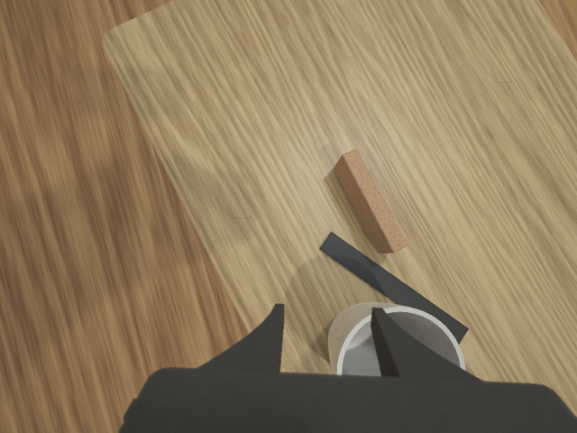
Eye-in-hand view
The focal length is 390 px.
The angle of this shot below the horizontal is 83°.
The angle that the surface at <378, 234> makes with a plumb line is 0°.
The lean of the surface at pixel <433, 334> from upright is 3°.
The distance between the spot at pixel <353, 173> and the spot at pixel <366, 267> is 7.8 cm.
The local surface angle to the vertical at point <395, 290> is 90°.
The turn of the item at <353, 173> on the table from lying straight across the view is 63°.
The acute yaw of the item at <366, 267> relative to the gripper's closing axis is 33°.
